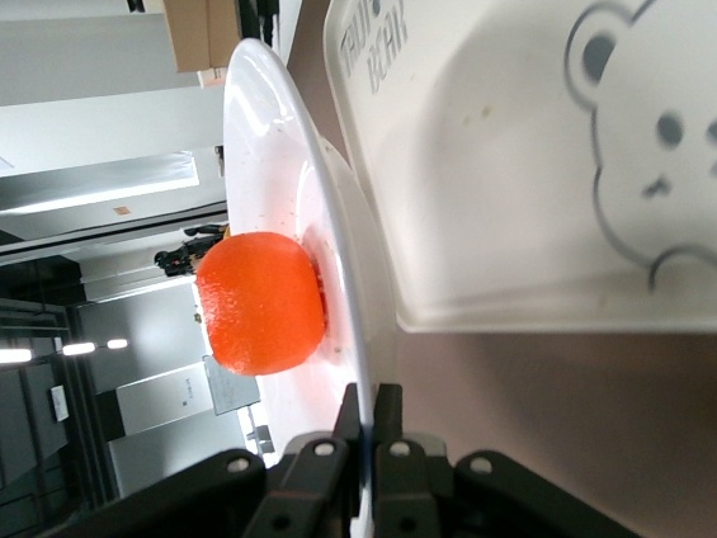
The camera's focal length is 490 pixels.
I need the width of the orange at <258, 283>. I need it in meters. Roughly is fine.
Looks like 0.05 m.
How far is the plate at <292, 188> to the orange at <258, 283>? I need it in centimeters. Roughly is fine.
About 6 cm.
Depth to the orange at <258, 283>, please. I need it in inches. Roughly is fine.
9 in from the camera.
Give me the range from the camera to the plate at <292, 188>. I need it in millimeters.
It's roughly 251 mm from the lens.
